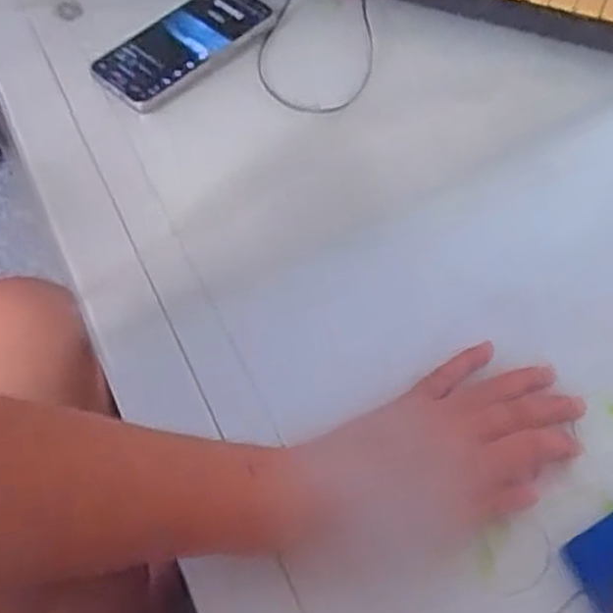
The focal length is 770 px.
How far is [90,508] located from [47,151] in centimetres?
43.8

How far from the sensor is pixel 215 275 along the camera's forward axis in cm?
57.6

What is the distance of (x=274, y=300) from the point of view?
1.884 feet

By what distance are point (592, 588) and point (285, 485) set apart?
0.180 metres

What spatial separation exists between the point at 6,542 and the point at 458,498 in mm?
233

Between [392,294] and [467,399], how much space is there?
12.2cm

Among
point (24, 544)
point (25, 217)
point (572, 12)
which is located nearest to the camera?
point (24, 544)

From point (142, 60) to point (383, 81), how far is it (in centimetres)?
21.2

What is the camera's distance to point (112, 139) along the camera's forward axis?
65.4 cm

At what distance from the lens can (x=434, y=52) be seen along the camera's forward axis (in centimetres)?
67.6

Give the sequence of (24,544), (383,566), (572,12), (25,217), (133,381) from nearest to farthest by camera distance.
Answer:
(24,544)
(383,566)
(133,381)
(572,12)
(25,217)

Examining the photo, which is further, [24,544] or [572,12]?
[572,12]

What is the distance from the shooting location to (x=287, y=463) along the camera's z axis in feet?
1.434

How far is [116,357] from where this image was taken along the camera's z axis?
0.556m

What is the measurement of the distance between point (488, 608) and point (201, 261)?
30.7 cm

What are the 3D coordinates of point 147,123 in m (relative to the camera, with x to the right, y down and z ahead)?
(-0.133, -0.157, 0.669)

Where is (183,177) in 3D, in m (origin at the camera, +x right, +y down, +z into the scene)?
(-0.100, -0.108, 0.651)

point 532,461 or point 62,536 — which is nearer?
point 62,536

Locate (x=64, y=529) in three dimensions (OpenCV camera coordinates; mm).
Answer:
(-112, 104, 388)

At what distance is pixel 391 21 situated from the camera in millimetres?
700

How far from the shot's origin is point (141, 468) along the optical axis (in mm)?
403

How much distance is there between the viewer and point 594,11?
2.089 ft

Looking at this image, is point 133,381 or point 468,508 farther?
point 133,381
